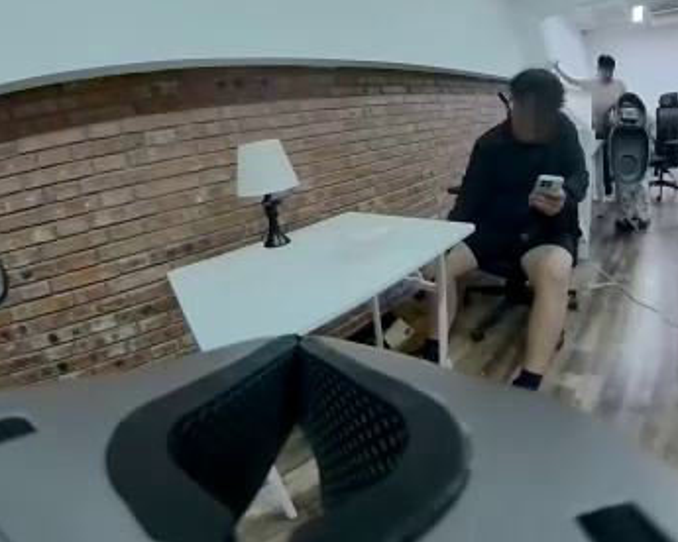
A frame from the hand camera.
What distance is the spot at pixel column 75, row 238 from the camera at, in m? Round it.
Roughly 0.75 m.
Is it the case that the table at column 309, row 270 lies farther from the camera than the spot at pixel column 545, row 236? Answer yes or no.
No.
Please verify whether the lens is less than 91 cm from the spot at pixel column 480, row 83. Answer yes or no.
No.
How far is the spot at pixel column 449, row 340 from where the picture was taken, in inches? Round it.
Roughly 62 in.
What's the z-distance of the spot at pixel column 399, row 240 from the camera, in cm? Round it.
Roughly 87 cm.
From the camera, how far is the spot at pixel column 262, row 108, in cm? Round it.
Roughly 102 cm.
